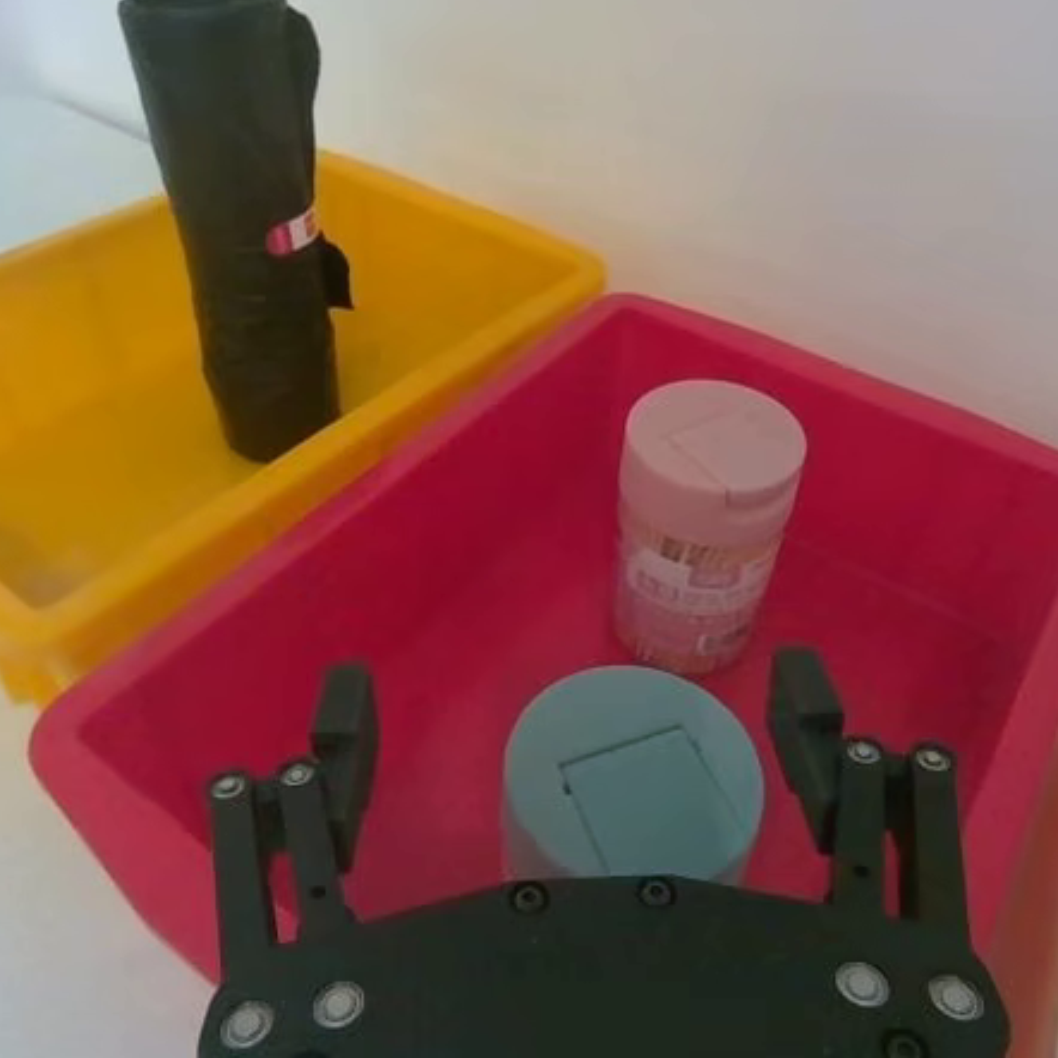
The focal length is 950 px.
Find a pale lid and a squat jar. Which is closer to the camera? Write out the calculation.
Pale lid: pixel (707, 523), depth ≈ 24.8 cm
Squat jar: pixel (633, 776), depth ≈ 17.6 cm
Compare the depths: 17.6 < 24.8
Answer: squat jar
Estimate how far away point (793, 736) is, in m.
0.162
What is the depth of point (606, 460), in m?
0.364
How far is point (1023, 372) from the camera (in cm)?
33.7
